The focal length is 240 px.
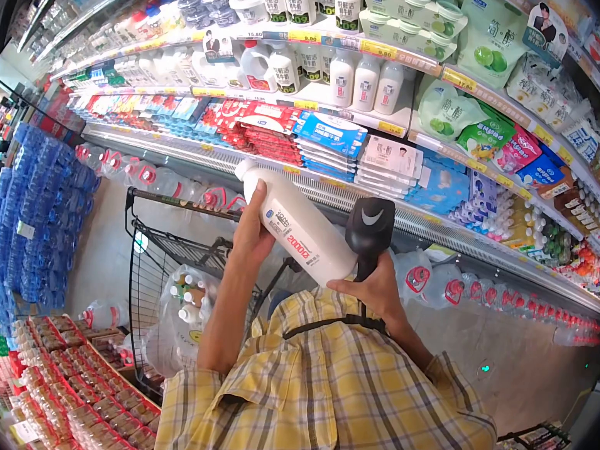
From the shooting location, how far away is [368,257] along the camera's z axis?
1.107 ft

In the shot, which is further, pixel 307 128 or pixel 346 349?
pixel 307 128

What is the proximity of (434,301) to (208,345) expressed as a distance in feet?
3.684

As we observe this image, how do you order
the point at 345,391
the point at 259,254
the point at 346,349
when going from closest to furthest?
the point at 345,391, the point at 346,349, the point at 259,254

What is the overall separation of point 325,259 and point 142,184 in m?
1.333

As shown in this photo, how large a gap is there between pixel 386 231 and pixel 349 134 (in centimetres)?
55.5

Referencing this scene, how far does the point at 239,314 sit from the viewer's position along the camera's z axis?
37.4cm

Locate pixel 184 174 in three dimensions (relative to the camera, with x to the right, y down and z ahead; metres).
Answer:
(-0.784, -0.342, 1.454)

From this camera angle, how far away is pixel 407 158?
798 millimetres

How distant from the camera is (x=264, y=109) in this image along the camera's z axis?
0.829 metres

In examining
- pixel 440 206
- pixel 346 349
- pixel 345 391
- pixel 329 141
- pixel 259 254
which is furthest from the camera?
pixel 440 206

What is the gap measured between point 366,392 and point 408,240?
0.961 meters

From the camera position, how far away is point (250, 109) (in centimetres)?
83.1

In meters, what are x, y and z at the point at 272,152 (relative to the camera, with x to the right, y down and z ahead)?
(-0.125, -0.335, 1.059)

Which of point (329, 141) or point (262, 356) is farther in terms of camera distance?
point (329, 141)

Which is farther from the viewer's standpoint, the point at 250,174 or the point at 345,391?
the point at 250,174

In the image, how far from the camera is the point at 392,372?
258 millimetres

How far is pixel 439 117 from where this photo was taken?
1.983 feet

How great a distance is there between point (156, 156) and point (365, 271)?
5.160ft

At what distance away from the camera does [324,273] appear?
0.363 metres

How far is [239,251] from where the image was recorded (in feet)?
1.189

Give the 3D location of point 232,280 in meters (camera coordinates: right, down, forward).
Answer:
(-0.107, 0.090, 0.364)

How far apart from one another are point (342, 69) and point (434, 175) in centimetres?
54.0
